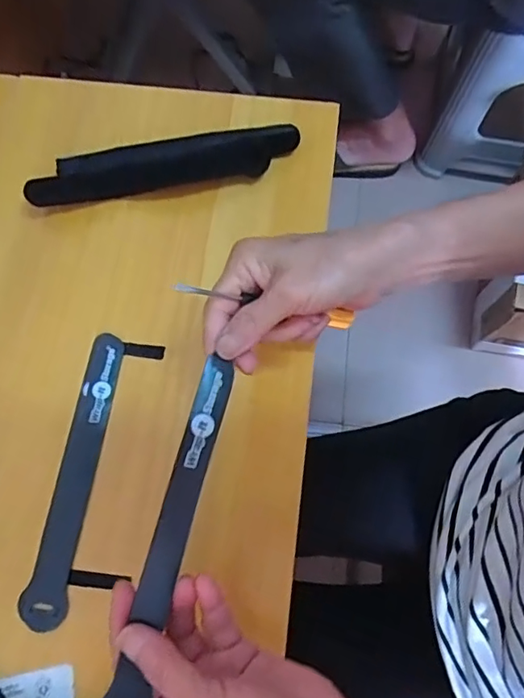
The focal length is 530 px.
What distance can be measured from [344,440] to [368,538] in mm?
91

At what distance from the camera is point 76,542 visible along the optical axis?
36.2 centimetres

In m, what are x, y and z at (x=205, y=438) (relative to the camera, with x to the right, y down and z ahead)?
(-0.032, 0.051, 0.301)

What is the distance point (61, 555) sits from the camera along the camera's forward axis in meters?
0.358

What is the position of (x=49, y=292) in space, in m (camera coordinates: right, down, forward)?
(-0.176, -0.046, 0.437)

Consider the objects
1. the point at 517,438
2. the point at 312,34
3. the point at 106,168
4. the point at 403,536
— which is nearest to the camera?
the point at 517,438

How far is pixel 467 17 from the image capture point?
722 millimetres

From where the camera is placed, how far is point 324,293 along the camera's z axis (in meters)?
0.292

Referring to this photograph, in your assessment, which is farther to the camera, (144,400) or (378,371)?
(378,371)

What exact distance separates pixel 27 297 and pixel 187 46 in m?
0.788

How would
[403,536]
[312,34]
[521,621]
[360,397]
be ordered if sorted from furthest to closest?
[360,397] → [312,34] → [403,536] → [521,621]

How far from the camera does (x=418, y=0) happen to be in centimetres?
70.1

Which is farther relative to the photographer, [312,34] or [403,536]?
[312,34]

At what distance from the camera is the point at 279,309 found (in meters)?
0.293

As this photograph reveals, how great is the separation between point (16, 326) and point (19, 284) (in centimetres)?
3.4

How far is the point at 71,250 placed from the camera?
43.8 cm

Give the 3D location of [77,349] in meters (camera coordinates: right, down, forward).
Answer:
(-0.153, 0.000, 0.437)

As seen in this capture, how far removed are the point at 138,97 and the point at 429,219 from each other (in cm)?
29.9

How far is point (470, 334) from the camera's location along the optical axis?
2.947ft

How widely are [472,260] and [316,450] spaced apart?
0.816 feet

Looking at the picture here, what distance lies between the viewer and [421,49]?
3.517 feet

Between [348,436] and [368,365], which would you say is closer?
[348,436]

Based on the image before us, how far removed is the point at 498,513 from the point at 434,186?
825mm
